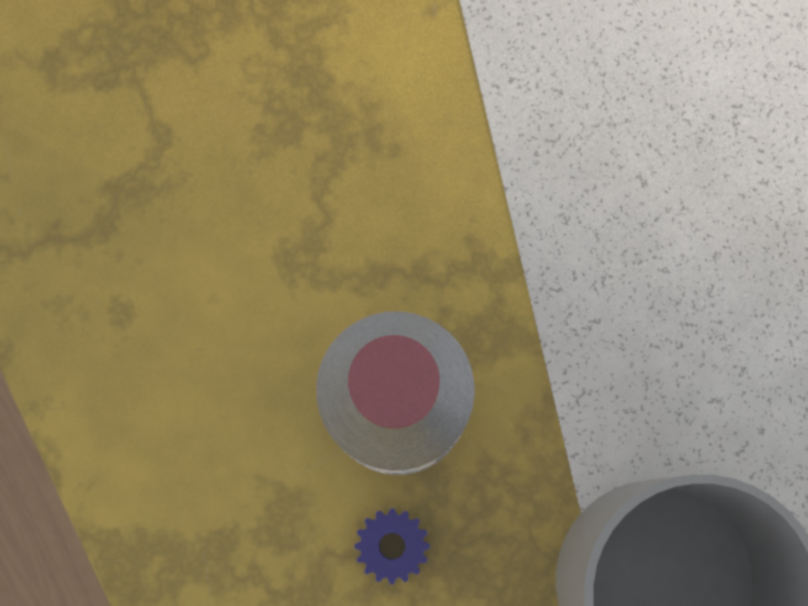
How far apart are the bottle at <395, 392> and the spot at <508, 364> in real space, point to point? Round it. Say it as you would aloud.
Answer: fifteen centimetres
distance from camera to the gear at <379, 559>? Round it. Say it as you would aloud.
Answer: sixty-four centimetres
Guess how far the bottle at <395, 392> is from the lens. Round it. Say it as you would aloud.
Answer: fifty-three centimetres
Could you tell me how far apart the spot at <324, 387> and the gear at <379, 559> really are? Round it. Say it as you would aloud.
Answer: eleven centimetres
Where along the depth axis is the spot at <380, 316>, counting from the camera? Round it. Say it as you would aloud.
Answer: fifty-eight centimetres
